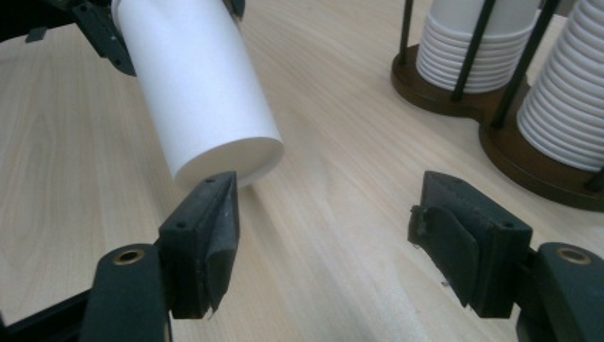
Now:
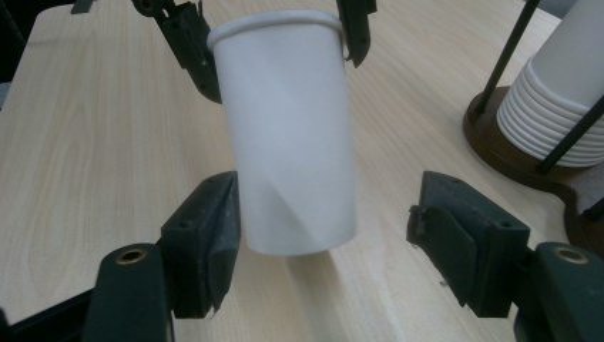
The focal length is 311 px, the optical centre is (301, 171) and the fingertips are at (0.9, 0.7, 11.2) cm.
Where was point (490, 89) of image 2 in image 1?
[404, 40]
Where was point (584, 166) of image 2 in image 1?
[488, 90]
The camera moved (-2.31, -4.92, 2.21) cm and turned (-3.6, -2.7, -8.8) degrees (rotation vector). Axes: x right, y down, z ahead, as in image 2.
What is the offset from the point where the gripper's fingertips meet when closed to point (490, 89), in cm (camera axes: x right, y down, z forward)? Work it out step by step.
Same point in image 1: (404, 40)
Lens distortion: small
Corrected for the turn = (404, 40) rotated by (3.6, 2.7, 8.8) degrees = (445, 33)
Parallax in y = 33 - 89 = -56 px
Pixels from centre = 33 - 171 = -138 px
Depth = (focal length * move down - pixels from centre * move ahead) / parallax = (311 * (-4.92) - (-138) * 2.21) / (-56) = (-1530.12 - (-304.98)) / (-56) = -1225.14 / (-56) = 21.9 cm
Right of the camera ~ 13.5 cm
Down from the camera ~ -5.8 cm
From the fingertips = (right, down, depth) - fingertips = (13.5, -5.8, 21.9) - (0.9, 0.7, 11.2) = (12.6, -6.5, 10.7) cm
Between the fingers? no
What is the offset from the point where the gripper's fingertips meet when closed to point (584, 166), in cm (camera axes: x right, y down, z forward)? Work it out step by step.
Same point in image 1: (488, 90)
Lens distortion: small
Corrected for the turn = (488, 90) rotated by (3.6, 2.7, 8.8) degrees = (524, 98)
Parallax in y = 98 - 166 = -68 px
Pixels from centre = 98 - 171 = -73 px
Depth = (focal length * move down - pixels from centre * move ahead) / parallax = (311 * (-4.92) - (-73) * 2.21) / (-68) = (-1530.12 - (-161.33)) / (-68) = -1368.79 / (-68) = 20.1 cm
Right of the camera ~ 18.5 cm
Down from the camera ~ -0.3 cm
From the fingertips = (right, down, depth) - fingertips = (18.5, -0.3, 20.1) - (0.9, 0.7, 11.2) = (17.6, -1.0, 8.9) cm
Between the fingers? no
